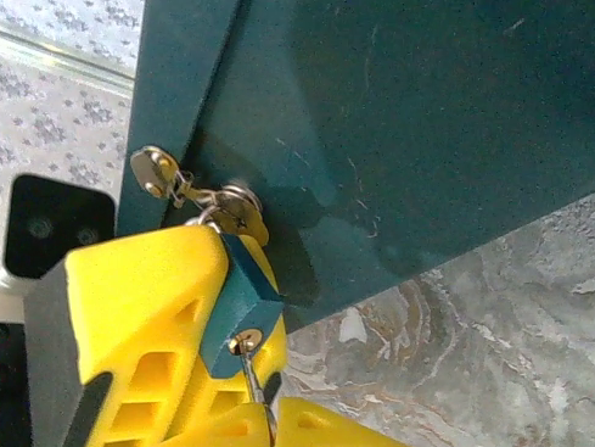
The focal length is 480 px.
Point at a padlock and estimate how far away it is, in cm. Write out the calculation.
Pixel: (246, 300)
Edge pixels: (214, 305), (279, 317)
Apparent span = √((279 − 214)² + (317 − 305)²) = 66 px
Real span ≈ 1.5 cm
Depth = focal length × real span ÷ apparent span = 480 × 1.5 ÷ 66 = 10.9 cm
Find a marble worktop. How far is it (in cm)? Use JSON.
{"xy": [556, 356], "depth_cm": 14.7}
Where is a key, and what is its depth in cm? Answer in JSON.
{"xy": [254, 385], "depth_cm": 10.8}
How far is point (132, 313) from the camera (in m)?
0.10
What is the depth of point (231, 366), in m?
0.11
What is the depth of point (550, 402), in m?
0.15
